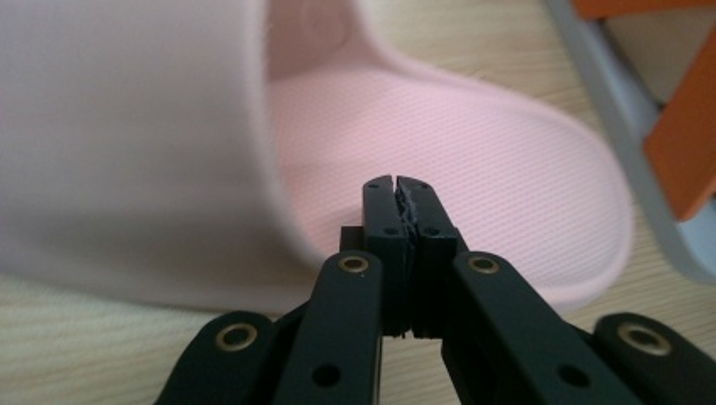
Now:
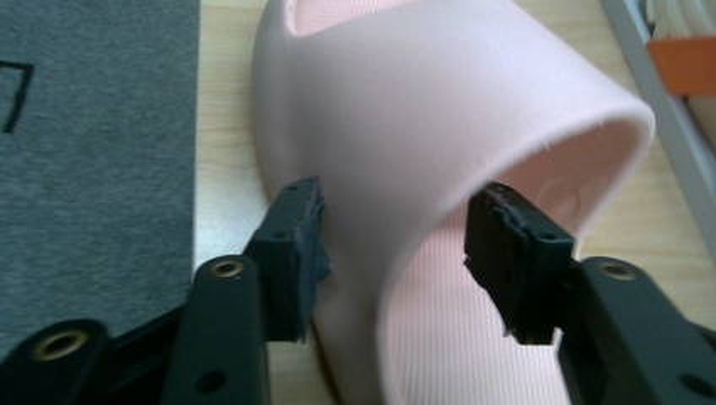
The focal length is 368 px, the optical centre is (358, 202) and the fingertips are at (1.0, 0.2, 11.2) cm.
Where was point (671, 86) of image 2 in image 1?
[584, 10]
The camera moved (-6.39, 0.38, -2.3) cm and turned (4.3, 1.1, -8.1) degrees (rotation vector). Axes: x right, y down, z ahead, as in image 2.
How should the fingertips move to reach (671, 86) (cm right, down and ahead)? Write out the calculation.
Same point in image 1: (584, 10)
Lens distortion: small
Corrected for the turn = (584, 10) rotated by (-4.3, -1.1, 8.1) degrees = (589, 77)
Shift in x = 589 - 671 = -82 px
Pixels from centre = 589 - 358 = 231 px
Depth = (focal length × move right - pixels from centre × move ahead) / shift = (368 × (-6.39) - 231 × (-2.3)) / (-82) = (-2351.52 - (-531.3)) / (-82) = -1820.22 / (-82) = 22.2 cm
Right of the camera ≈ 19.1 cm
Down from the camera ≈ -7.1 cm
Offset = (right, down, depth) - fingertips = (19.1, -7.1, 22.2) - (1.0, 0.2, 11.2) = (18.1, -7.3, 11.0) cm
Between the fingers? no
